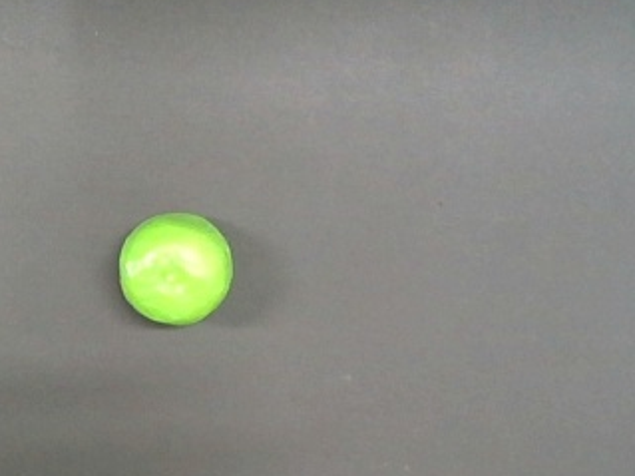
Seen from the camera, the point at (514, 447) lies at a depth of 605 millimeters.
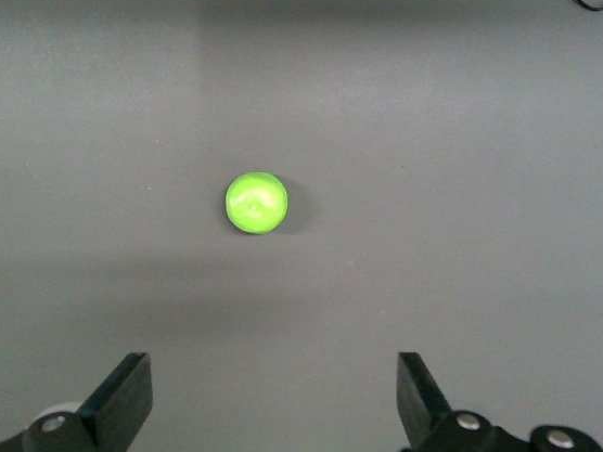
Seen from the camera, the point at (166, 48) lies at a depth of 524 millimeters.
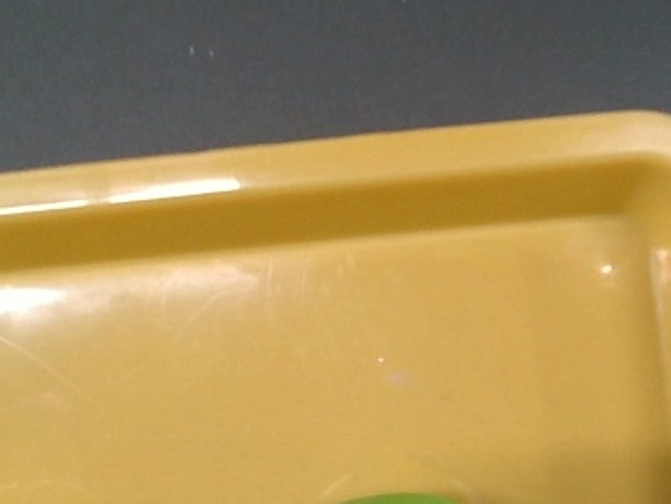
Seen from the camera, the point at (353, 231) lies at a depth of 220 millimeters.
